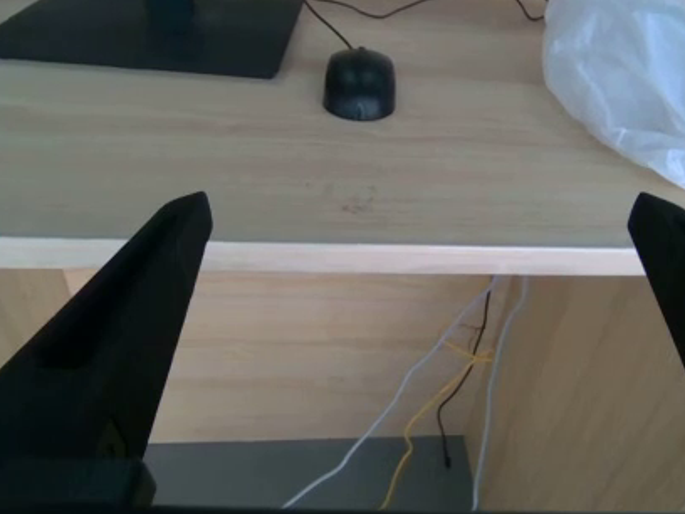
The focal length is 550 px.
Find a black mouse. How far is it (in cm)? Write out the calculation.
Pixel: (360, 78)
Endpoints: (326, 83), (395, 83)
Apparent size = 395 - 326 = 69 px
Actual size ≈ 4.9 cm
Distance from the camera = focal length · actual size / apparent size = 550 · 4.9 / 69 = 39.1 cm
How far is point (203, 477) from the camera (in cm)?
106.3
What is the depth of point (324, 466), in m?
1.096
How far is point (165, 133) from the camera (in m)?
0.339
